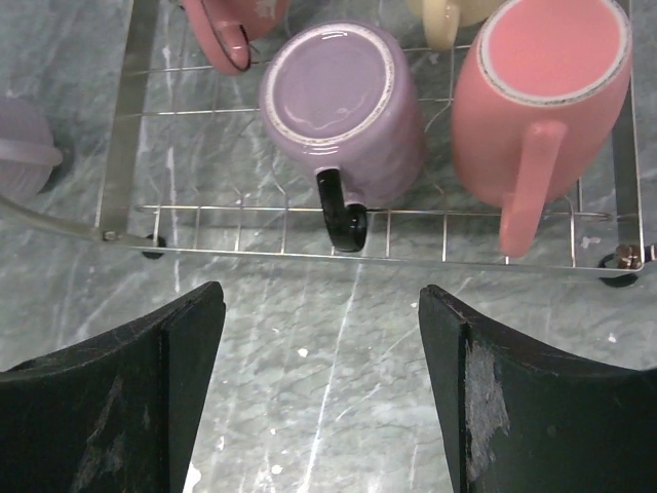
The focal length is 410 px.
Can I get the width of the mauve mug at column 341, row 108? No need to be exact. Tell me briefly. About 7 cm.
I'd like the real length of the mauve mug at column 341, row 108, please. No need to be exact. Tell me briefly. Maybe 11 cm.
Straight-line distance, the pale yellow cup at column 443, row 31 to the black handle at column 345, row 221? No need to be exact. Tell me briefly. Looks like 13 cm.
